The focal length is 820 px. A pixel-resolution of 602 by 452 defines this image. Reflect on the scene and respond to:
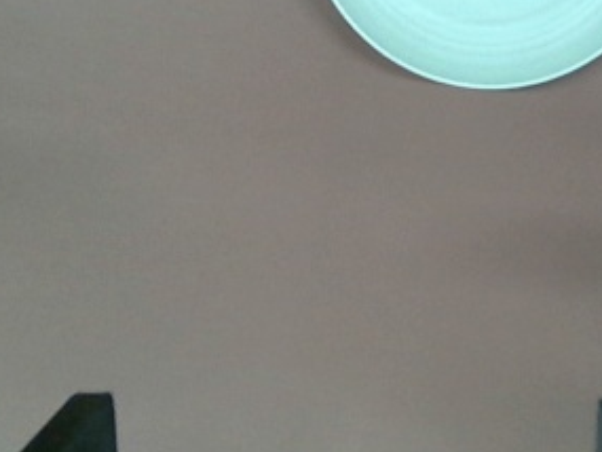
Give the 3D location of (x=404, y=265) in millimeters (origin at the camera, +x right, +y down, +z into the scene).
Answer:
(72, 26, 569)

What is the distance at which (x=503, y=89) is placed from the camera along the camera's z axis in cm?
50.4

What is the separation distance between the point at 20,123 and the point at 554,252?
370 millimetres

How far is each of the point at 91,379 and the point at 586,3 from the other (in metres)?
0.438

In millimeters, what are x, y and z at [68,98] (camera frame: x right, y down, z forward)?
(-152, -86, 559)

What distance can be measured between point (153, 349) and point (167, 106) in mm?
181

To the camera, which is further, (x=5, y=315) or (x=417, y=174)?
(x=5, y=315)

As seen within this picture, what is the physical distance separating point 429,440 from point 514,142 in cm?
23.5

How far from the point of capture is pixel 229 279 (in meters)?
0.592

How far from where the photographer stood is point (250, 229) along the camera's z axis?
0.575 meters

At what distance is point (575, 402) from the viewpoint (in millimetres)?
590

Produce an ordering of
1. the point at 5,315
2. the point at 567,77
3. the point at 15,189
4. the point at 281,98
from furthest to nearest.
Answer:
the point at 5,315, the point at 15,189, the point at 281,98, the point at 567,77

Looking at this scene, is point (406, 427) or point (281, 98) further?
point (406, 427)

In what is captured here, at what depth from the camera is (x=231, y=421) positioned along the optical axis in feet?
2.085

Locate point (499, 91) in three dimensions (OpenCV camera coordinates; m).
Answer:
(0.128, -0.086, 0.514)

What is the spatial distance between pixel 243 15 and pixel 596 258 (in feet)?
0.943

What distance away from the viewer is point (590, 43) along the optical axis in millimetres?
482

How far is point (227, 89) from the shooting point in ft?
1.772

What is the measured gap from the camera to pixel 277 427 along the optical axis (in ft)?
2.075

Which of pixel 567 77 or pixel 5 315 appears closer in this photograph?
pixel 567 77

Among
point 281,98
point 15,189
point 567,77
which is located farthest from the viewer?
point 15,189

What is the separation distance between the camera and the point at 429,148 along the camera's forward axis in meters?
0.535

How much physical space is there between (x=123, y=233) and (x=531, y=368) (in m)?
0.302
